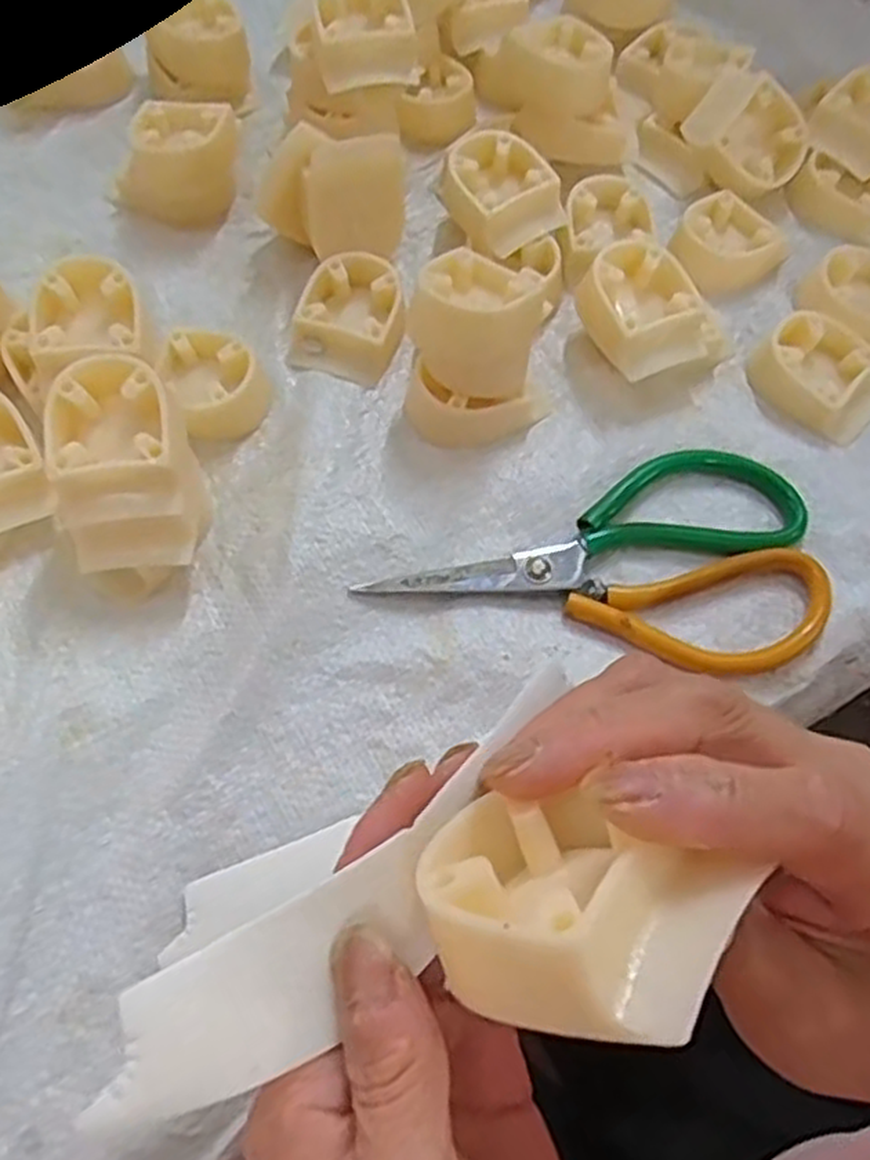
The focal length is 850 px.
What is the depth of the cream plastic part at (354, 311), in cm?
40.3
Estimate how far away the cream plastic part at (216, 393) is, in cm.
38.3
